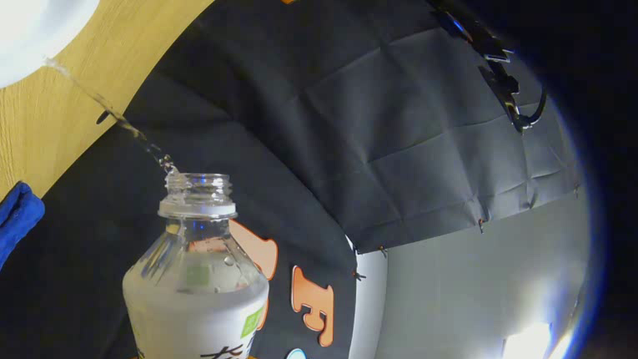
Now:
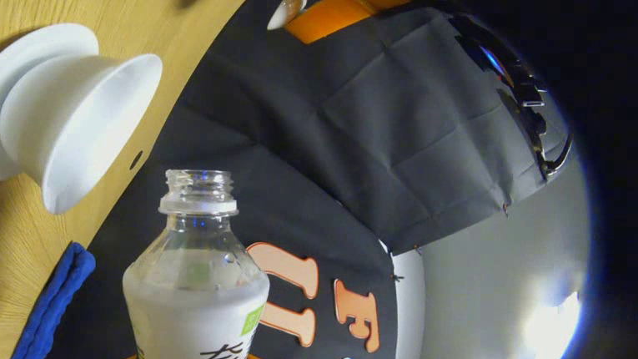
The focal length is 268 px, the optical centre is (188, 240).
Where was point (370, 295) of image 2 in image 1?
[329, 289]
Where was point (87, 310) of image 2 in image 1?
[31, 264]
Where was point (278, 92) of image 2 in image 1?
[264, 71]
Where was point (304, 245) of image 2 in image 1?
[267, 227]
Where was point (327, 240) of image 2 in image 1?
[291, 226]
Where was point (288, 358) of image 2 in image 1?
hidden
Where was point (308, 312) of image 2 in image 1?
hidden
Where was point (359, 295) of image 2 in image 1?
[317, 286]
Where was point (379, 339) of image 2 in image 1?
[334, 334]
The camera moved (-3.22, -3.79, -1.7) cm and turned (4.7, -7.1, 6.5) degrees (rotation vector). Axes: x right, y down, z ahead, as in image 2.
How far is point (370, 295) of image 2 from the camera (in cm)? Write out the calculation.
Match in image 1: (329, 289)
Lens distortion: too large to triangulate
Depth by eye ≈ 89.0 cm
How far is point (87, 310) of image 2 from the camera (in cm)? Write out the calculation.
Match in image 1: (31, 264)
Lens distortion: too large to triangulate
Depth by eye ≈ 48.6 cm
